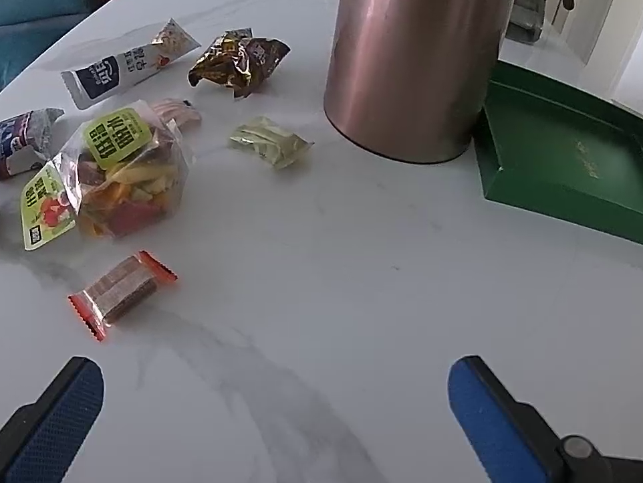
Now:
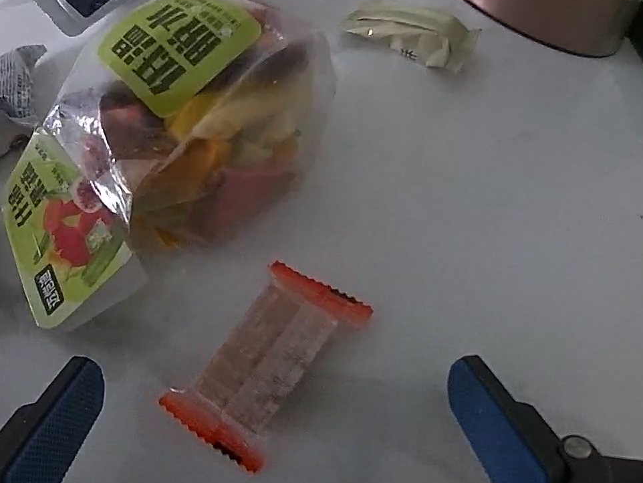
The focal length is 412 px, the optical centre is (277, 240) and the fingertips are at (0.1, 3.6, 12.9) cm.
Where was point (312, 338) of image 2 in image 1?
[139, 279]
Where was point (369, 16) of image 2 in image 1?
[246, 129]
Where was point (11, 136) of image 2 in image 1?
[33, 161]
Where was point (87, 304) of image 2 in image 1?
[50, 244]
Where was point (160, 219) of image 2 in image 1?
[94, 218]
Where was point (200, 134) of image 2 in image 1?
[116, 179]
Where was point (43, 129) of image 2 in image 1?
[51, 162]
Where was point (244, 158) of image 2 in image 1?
[136, 196]
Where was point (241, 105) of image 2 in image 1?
[136, 170]
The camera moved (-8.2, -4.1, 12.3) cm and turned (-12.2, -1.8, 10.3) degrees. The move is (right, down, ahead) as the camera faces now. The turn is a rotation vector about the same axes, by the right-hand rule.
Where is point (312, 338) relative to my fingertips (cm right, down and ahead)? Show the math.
Match in image 1: (139, 279)
Lens distortion: small
Without the rotation = (139, 279) rotated by (12.2, 1.8, -10.3) degrees = (155, 214)
Shift in x = 155 - 312 = -157 px
Pixels from centre = 155 - 277 = -122 px
Depth = (focal length * move right - pixels from centre * move ahead) / shift = (412 * (-8.2) - (-122) * 12.3) / (-157) = (-3378.4 - (-1500.6)) / (-157) = -1877.8 / (-157) = 12.0 cm
Right of the camera = (x - centre x) * depth / focal length = (312 - 277) * 12.0 / 412 = 1.0 cm
Down from the camera = (y - centre y) * depth / focal length = (338 - 240) * 12.0 / 412 = 2.9 cm
From the fingertips = (right, down, depth) - fingertips = (1.0, 2.9, 12.0) - (0.1, 3.6, 12.9) = (0.9, -0.7, -0.9) cm
Between the fingers? yes
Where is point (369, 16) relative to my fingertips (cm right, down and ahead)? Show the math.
Match in image 1: (246, 129)
Lens distortion: too large to triangulate
Depth by eye ~ 17.9 cm
Right of the camera ~ 4.6 cm
Down from the camera ~ -11.1 cm
From the fingertips = (right, down, depth) - fingertips = (4.6, -11.1, 17.9) - (0.1, 3.6, 12.9) = (4.5, -14.7, 5.0) cm
Between the fingers? no
